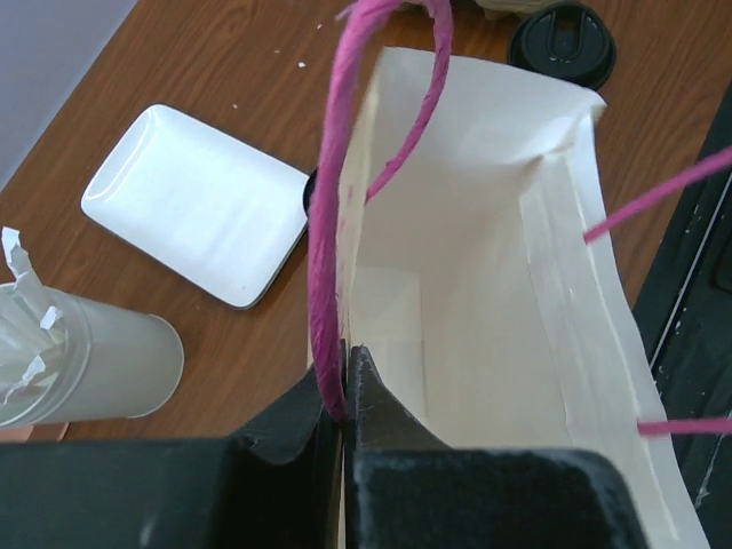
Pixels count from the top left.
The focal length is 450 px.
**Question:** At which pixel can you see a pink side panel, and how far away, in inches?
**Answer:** I can't answer that: there isn't a pink side panel in the photo.

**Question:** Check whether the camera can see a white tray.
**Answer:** Yes

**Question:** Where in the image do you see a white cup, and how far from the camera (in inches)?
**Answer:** column 103, row 366, 13.6in

